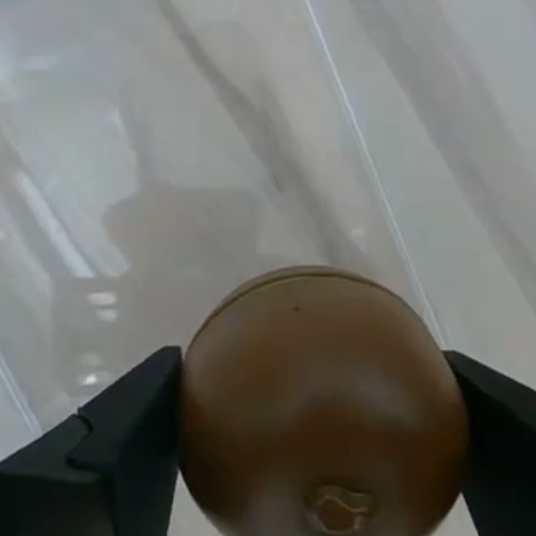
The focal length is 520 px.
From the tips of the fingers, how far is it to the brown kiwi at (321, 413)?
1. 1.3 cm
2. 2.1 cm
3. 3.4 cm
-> 3.
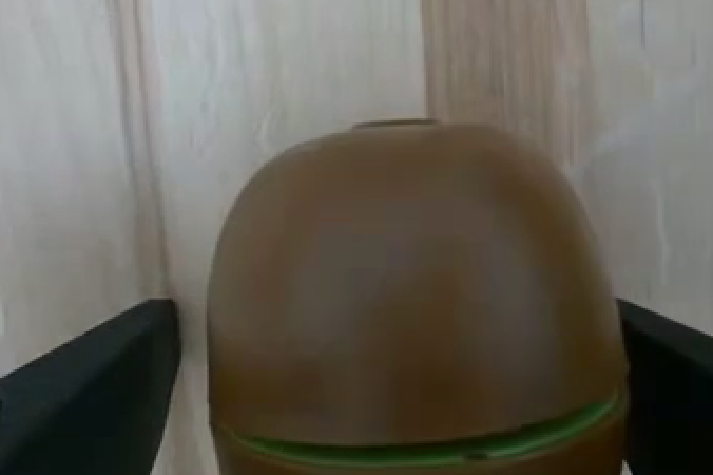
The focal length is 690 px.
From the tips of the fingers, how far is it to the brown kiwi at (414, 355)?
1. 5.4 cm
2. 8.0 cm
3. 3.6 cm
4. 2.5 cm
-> 3.
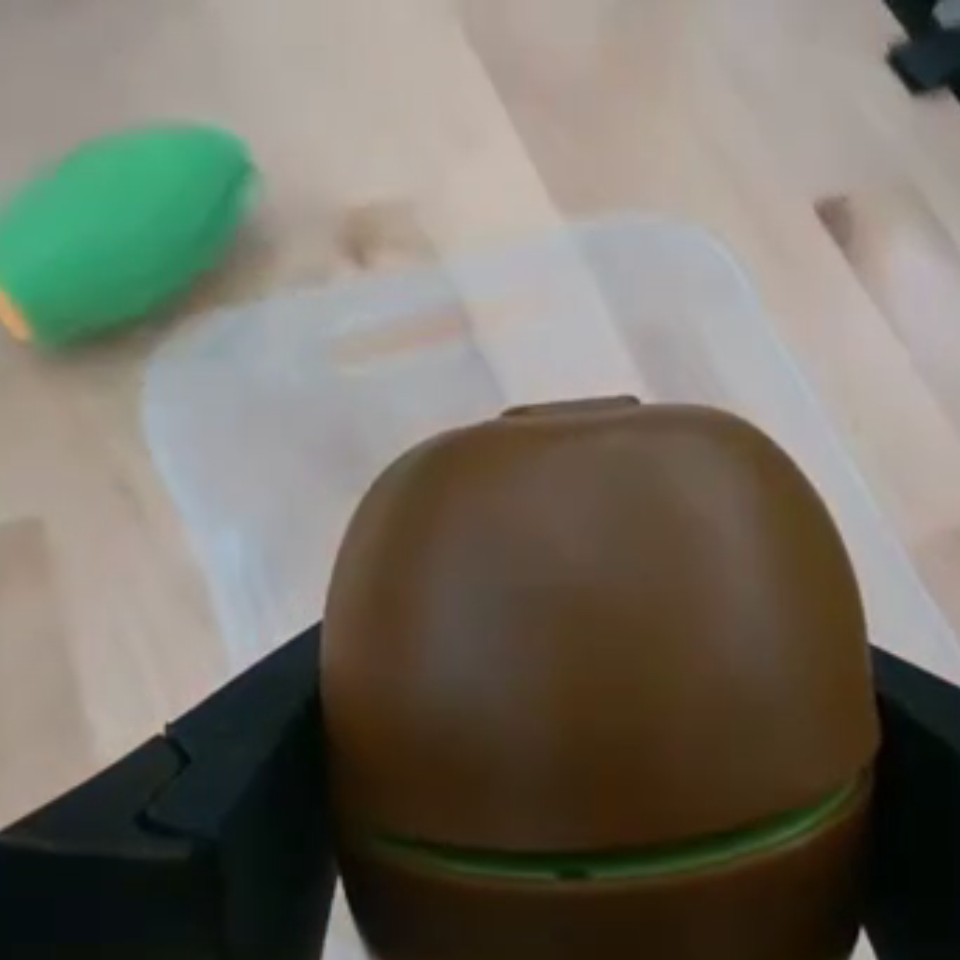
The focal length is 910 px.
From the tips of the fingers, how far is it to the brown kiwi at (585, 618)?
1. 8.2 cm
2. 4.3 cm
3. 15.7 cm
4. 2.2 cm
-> 2.
